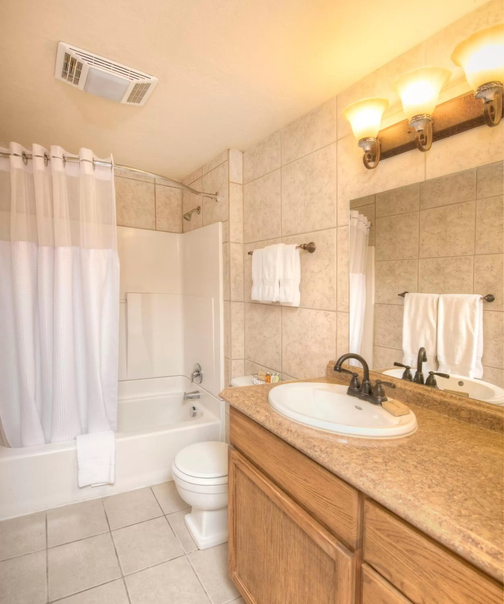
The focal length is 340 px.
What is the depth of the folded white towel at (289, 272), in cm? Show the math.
Edges: (291, 244), (289, 306)
Real size ≈ 33.3 cm
Apparent size = √((291 − 289)² + (306 − 244)²) = 62 px
Depth = focal length × real size ÷ apparent size = 340 × 33.3 ÷ 62 = 182.6 cm
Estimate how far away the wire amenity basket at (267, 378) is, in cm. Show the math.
Edges: (252, 379), (280, 376)
Real size ≈ 16.6 cm
Apparent size = √((280 − 252)² + (379 − 376)²) = 28 px
Depth = focal length × real size ÷ apparent size = 340 × 16.6 ÷ 28 = 201.6 cm
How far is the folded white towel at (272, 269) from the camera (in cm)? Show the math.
Edges: (273, 244), (272, 302)
Real size ≈ 33.1 cm
Apparent size = √((273 − 272)² + (302 − 244)²) = 58 px
Depth = focal length × real size ÷ apparent size = 340 × 33.1 ÷ 58 = 194.0 cm
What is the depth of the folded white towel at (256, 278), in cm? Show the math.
Edges: (257, 249), (257, 300)
Real size ≈ 31.2 cm
Apparent size = 300 − 249 = 51 px
Depth = focal length × real size ÷ apparent size = 340 × 31.2 ÷ 51 = 208.0 cm
